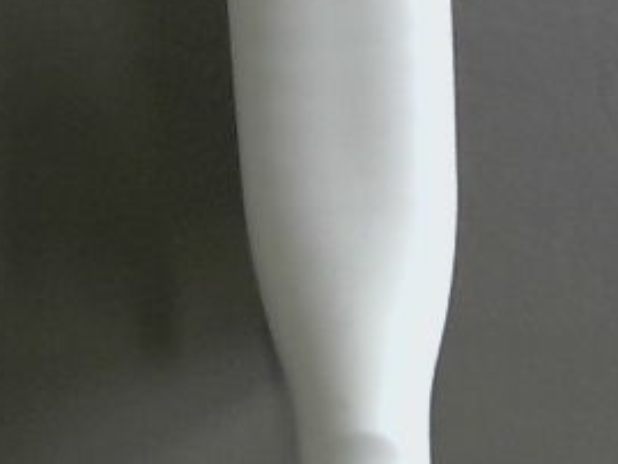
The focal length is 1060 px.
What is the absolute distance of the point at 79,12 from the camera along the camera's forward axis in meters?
0.24

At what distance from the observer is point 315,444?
188 millimetres

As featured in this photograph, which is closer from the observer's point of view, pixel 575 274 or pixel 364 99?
pixel 364 99

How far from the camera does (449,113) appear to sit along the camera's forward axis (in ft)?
0.62

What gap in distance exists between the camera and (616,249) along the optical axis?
0.793ft

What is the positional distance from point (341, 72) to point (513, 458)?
0.11m

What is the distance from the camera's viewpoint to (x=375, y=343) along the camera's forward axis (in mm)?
185

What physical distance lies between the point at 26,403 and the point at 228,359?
4.9cm

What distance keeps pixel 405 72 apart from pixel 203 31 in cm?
7.5

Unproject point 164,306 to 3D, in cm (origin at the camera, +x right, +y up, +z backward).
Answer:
(-3.4, -1.7, -25.2)

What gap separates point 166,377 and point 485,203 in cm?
8.5

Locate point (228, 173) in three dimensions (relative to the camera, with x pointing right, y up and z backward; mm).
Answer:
(-19, 14, -247)

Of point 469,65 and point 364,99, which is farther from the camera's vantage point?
point 469,65

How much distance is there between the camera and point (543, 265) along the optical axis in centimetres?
24.4

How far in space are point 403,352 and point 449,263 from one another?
0.74 inches

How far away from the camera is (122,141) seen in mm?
248

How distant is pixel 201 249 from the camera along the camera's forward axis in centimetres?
25.0

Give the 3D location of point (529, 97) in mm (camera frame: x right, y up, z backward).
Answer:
(50, 31, -239)

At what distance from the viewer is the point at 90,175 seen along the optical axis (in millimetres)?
249

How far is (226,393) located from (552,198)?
0.290 ft
